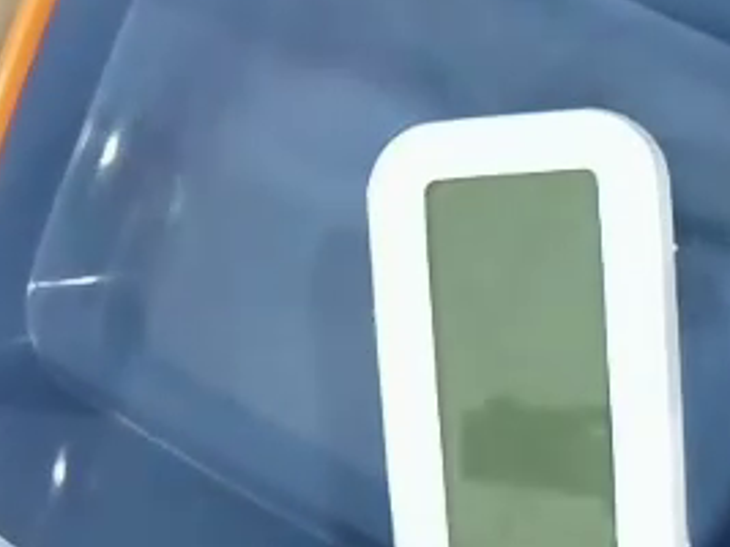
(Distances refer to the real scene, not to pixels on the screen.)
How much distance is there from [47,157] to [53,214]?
0.074ft

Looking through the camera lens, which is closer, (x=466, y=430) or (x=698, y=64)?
(x=466, y=430)

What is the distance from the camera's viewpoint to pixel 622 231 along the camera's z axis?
0.21m

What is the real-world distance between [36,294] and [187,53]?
96 millimetres

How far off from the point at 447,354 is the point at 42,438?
0.14m

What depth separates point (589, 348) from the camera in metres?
0.22

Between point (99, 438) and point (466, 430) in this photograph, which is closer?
point (466, 430)

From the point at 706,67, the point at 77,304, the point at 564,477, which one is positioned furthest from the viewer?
the point at 77,304

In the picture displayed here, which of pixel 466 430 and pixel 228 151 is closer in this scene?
pixel 466 430

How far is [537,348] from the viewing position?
0.22m

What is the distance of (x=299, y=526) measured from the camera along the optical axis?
0.977 ft

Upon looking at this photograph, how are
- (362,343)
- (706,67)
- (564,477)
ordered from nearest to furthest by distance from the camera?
(564,477) → (706,67) → (362,343)

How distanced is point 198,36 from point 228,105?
25mm

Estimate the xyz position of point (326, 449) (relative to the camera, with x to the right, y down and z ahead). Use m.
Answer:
(-0.012, 0.053, 0.296)

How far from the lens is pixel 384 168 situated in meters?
0.23

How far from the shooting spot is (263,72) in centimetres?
29.9

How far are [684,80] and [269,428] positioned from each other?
0.523 feet

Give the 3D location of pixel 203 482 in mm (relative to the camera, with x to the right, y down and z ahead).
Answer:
(-51, 64, 301)

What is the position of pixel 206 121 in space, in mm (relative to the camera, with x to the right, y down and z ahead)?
(-50, -47, 306)

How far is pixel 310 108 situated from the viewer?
29.4 centimetres

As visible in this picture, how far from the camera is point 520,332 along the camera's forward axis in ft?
0.72

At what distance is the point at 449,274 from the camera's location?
0.23m

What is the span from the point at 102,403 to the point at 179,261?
0.06 m
